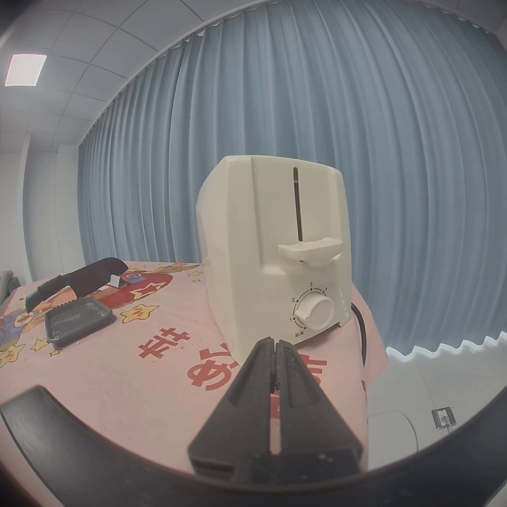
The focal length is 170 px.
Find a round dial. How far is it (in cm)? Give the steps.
Position in the image: (315, 310)
Opposite edges: (307, 326), (323, 295)
Size in the image = √((323 − 307)² + (326 − 295)²) = 35 px
Real size ≈ 2.6 cm
Distance = focal length × real size / size in the image = 170 × 2.6 / 35 = 12.6 cm
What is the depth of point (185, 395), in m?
0.093
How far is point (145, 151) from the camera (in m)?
1.109
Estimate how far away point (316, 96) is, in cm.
64.5
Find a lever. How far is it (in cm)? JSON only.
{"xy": [321, 251], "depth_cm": 11.6}
